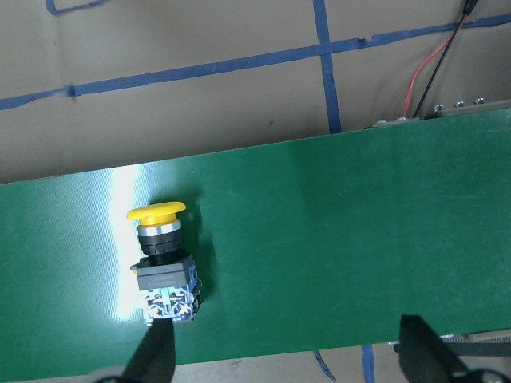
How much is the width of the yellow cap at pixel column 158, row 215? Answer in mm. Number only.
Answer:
15
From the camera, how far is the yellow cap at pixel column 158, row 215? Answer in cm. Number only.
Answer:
24.8
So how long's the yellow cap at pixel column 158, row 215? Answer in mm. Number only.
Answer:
36
